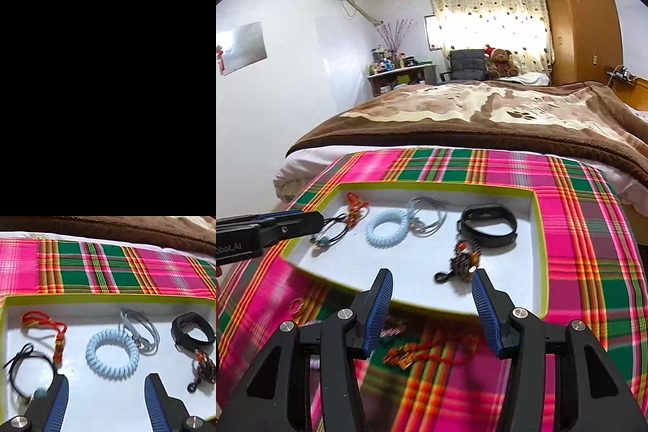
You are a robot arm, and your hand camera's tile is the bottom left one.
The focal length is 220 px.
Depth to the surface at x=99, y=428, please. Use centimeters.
17.4

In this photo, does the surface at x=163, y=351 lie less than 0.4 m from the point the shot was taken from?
yep

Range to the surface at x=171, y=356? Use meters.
0.246

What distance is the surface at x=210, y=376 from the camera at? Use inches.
8.6

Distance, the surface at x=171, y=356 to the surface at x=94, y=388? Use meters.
0.101

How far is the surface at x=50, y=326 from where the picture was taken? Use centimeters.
23.0

